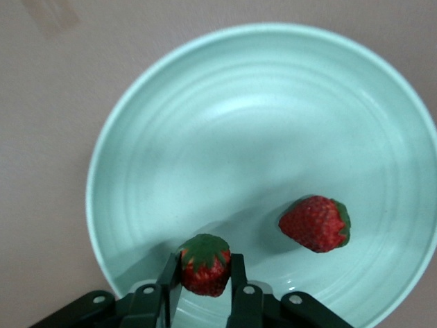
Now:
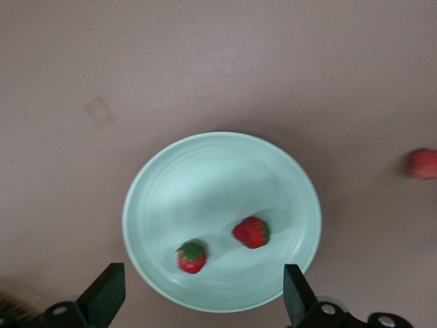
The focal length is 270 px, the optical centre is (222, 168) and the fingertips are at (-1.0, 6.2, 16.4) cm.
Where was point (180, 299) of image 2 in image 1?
out of view
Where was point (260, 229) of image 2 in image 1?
[337, 218]
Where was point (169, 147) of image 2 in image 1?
[173, 55]
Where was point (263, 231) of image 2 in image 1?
[343, 220]
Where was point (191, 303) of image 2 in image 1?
out of view
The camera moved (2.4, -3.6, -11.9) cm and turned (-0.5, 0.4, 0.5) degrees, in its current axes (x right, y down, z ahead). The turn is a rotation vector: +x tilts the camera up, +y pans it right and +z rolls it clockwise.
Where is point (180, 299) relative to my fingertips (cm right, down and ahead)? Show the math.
Match in image 1: out of view, so can't triangulate
Depth ≈ 29.1 cm
Right of the camera ≈ -4.6 cm
Down from the camera ≈ 14.3 cm
Offset = (right, down, depth) - fingertips = (-4.6, 14.3, 29.1) - (-1.0, 6.2, 16.4) = (-3.6, 8.1, 12.7) cm
Would the fingertips close on that exact spot? no
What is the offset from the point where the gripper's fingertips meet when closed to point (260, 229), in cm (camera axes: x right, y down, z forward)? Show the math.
Match in image 1: (337, 218)
Lens distortion: small
Corrected for the turn = (337, 218) rotated by (0.5, -0.4, -0.5) degrees = (335, 214)
Shift in x = 335 - 260 = 75 px
Pixels from centre = 335 - 222 = 113 px
Depth = (focal length × move right - pixels from centre × move ahead) / shift = (270 × 2.4 - 113 × (-11.9)) / 75 = (648 - (-1344.7)) / 75 = 1992.7 / 75 = 26.6 cm
Right of the camera = (x - centre x) × depth / focal length = (260 - 222) × 26.6 / 270 = 3.7 cm
Down from the camera = (y - centre y) × depth / focal length = (229 - 168) × 26.6 / 270 = 6.0 cm
Offset = (right, down, depth) - fingertips = (3.7, 6.0, 26.6) - (-1.0, 6.2, 16.4) = (4.7, -0.2, 10.2) cm
Would the fingertips close on that exact spot? no
